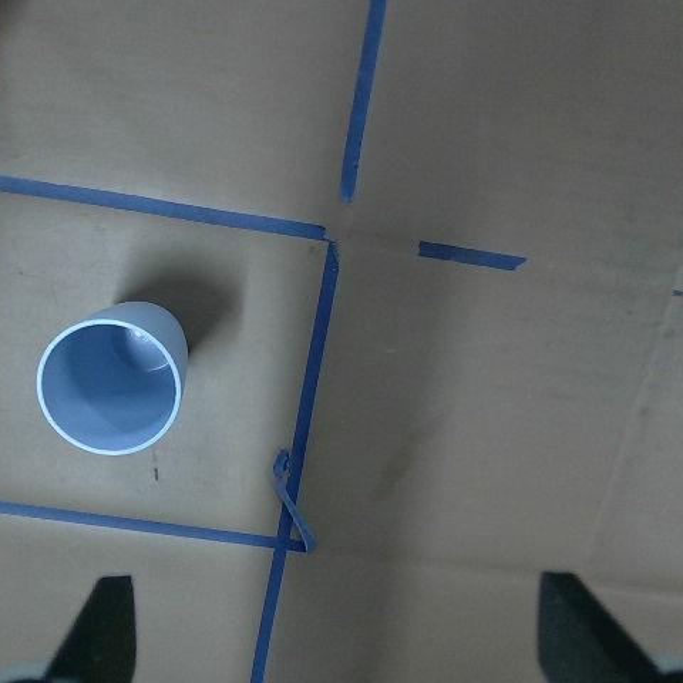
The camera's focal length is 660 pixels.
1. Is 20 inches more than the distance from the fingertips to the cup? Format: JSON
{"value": true}
